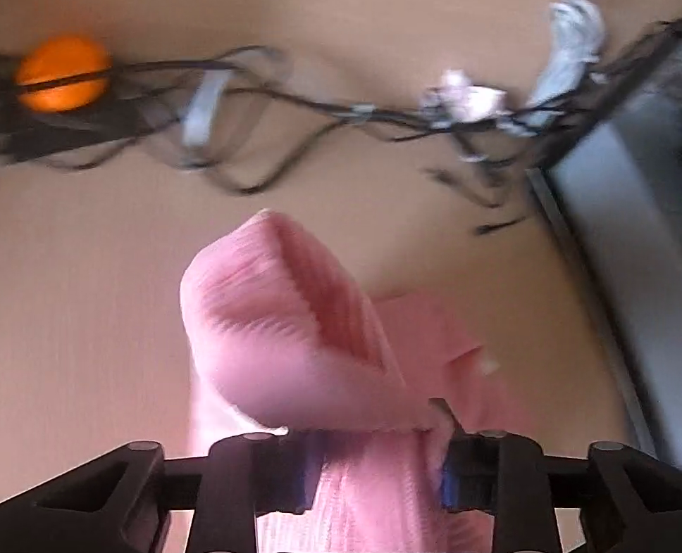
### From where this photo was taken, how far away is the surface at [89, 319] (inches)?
around 12.0 in

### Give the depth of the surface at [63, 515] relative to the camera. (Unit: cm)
around 6.6 cm

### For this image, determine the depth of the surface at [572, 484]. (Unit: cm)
around 8.8 cm

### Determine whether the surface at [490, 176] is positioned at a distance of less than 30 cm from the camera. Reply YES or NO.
NO

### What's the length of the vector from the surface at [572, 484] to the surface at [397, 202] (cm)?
around 37.5 cm

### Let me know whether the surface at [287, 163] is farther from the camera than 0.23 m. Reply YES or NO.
YES

